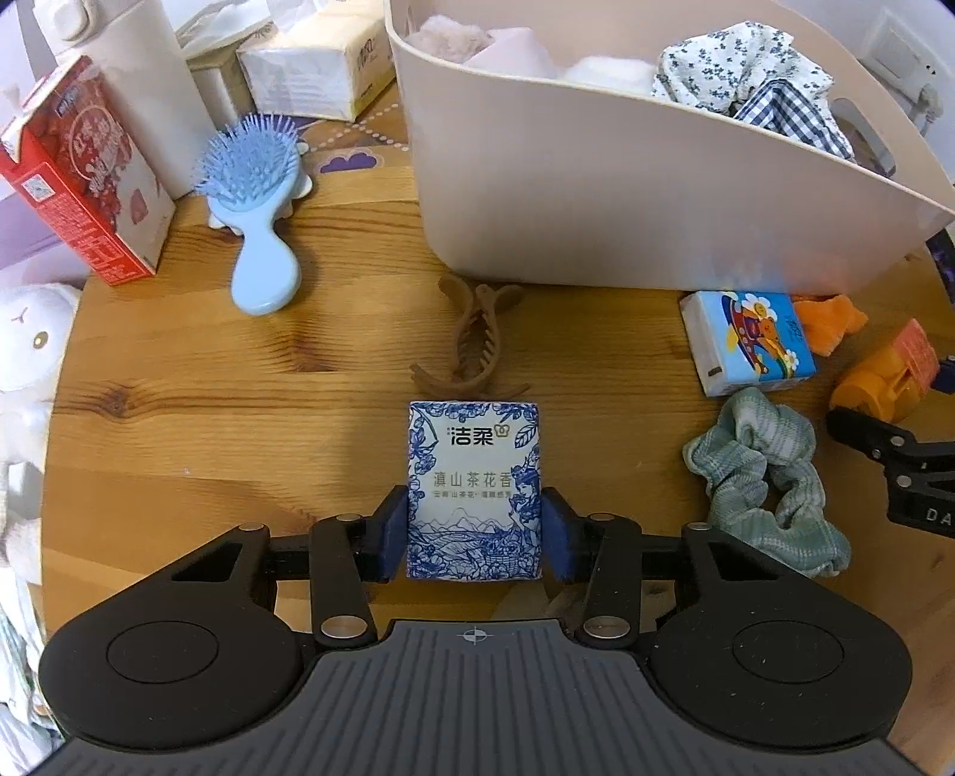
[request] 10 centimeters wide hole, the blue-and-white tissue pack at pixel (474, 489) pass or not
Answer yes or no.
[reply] yes
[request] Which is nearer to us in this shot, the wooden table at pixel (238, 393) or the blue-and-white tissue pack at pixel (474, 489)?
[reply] The blue-and-white tissue pack is nearer.
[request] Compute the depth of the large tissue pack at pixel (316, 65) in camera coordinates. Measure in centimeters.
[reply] 19.7 centimeters, roughly.
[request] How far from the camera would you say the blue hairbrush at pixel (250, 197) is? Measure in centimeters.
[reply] Around 19.3 centimeters.
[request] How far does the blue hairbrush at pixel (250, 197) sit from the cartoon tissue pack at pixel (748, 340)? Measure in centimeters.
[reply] Best guess: 25.4 centimeters.
